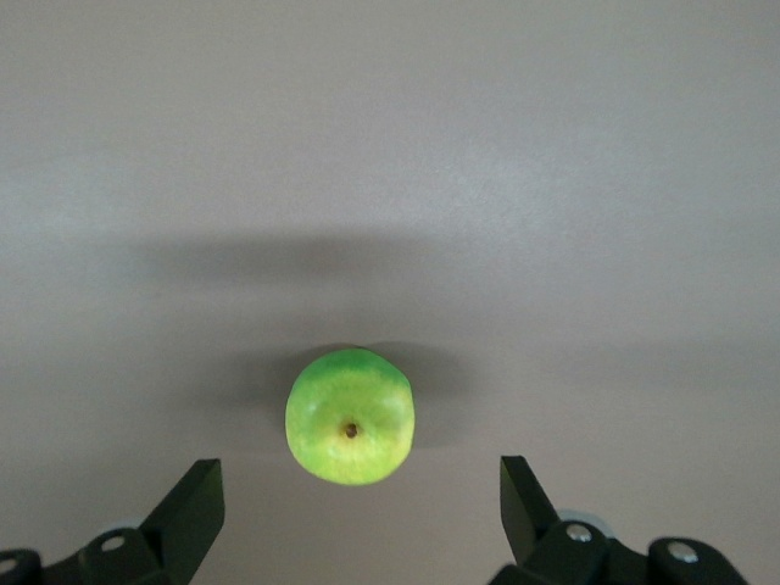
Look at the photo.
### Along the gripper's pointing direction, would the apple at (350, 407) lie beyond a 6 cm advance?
yes

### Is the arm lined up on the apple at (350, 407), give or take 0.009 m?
no

